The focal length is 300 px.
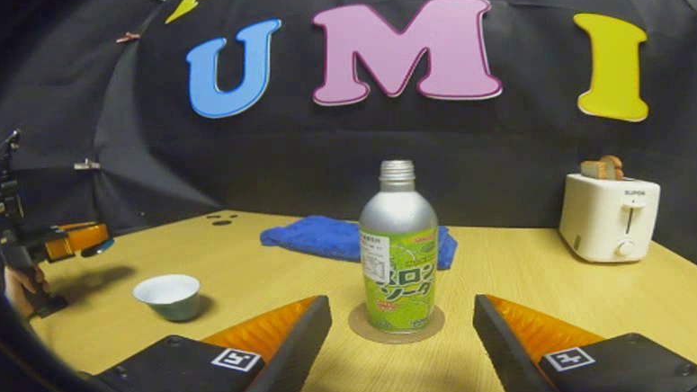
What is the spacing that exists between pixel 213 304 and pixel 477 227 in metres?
0.524

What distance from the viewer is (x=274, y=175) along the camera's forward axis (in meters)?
0.683

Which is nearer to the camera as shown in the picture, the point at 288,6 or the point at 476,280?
the point at 476,280

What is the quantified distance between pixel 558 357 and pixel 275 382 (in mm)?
93

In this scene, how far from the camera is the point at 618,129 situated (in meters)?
0.352

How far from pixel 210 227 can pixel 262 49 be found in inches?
19.97

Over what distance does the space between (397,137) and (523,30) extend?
356 mm

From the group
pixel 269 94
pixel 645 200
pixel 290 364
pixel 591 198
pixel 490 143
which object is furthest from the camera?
pixel 269 94

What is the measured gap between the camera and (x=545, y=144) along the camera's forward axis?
440 millimetres

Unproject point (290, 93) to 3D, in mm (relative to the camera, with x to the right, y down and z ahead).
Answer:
(-135, -252, 588)

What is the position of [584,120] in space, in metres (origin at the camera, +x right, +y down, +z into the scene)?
(0.434, -0.167, 0.386)

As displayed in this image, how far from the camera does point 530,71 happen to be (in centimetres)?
40.0

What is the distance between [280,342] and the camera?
0.331 feet

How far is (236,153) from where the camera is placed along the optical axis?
0.690m

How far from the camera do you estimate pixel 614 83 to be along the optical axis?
12.66 inches

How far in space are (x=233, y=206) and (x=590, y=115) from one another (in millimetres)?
907

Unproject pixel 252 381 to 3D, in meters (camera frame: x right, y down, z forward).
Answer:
(-0.035, 0.066, 0.070)

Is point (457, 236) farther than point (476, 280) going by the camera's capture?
Yes

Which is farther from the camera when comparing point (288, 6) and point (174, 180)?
point (174, 180)

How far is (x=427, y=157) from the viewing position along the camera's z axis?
541 millimetres

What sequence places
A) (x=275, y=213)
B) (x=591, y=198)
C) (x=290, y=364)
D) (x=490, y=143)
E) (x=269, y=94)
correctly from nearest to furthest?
(x=290, y=364)
(x=591, y=198)
(x=490, y=143)
(x=269, y=94)
(x=275, y=213)

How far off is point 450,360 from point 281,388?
0.189 meters

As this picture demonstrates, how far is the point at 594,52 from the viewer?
0.323 meters
